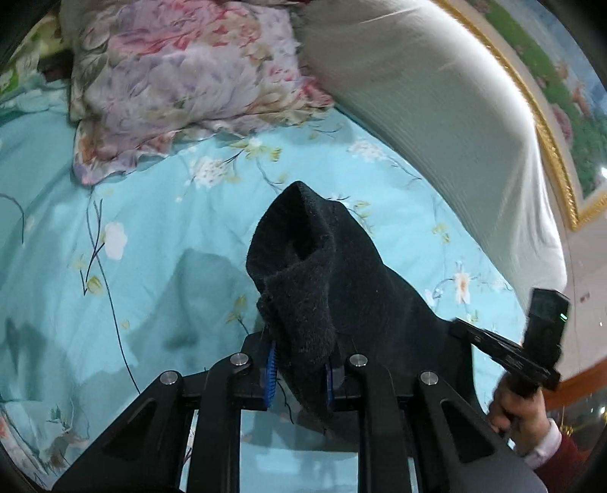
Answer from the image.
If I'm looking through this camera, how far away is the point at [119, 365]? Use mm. 135 millimeters
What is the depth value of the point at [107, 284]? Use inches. 6.0 inches
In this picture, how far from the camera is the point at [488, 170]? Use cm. 35.2 centimeters
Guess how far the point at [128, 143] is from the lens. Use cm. 19.0 centimeters
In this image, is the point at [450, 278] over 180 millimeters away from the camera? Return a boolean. true
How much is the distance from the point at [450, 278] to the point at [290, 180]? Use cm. 39.3 centimeters
